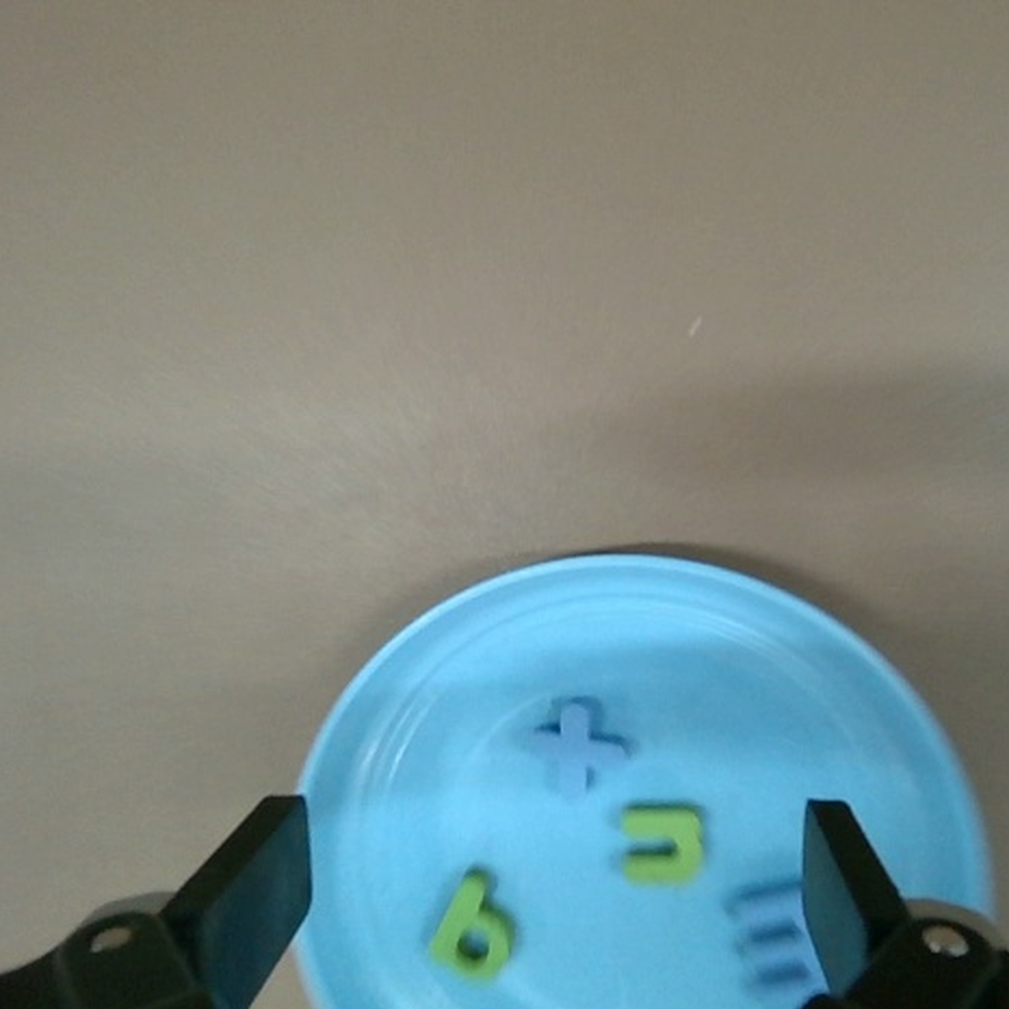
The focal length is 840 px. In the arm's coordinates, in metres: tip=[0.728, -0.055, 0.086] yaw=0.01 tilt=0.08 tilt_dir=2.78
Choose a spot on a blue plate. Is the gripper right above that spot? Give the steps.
Blue plate: pixel (884, 715)
Where the gripper would land: (596, 718)
Error right in the picture ≈ 0.082 m
Error up in the picture ≈ 0.004 m
Picture right, in the arm's axes = (cos(yaw), sin(yaw)) = (cos(0.01), sin(0.01)) = (1.000, 0.010)
Picture up, in the arm's axes = (-sin(yaw), cos(yaw)) = (-0.010, 1.000)
Move = error right × picture right + error up × picture up = 0.082 × (1.000, 0.010) + 0.004 × (-0.010, 1.000) = (0.082, 0.005) m
Target = tip + move = (0.728, -0.055) + (0.082, 0.005) = (0.810, -0.050) m
Distance to move = √(0.082² + 0.005²) = 0.082 m
Lined up (within 0.02 m)? 0.082 ≥ 0.02, so no
